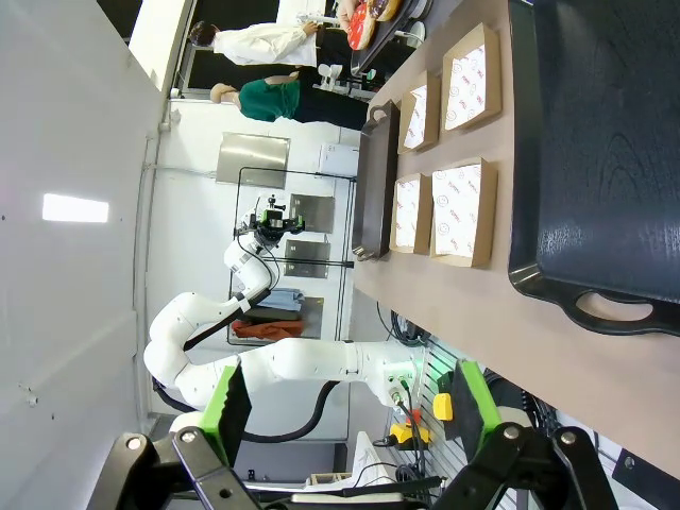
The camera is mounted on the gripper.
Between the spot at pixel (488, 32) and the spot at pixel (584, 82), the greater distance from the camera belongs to the spot at pixel (488, 32).
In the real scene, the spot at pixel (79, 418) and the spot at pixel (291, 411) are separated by 250 cm, point to point.
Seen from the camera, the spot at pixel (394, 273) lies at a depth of 82 cm.
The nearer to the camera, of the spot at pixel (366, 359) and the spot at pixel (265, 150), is the spot at pixel (366, 359).
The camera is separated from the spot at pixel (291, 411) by 428 cm.
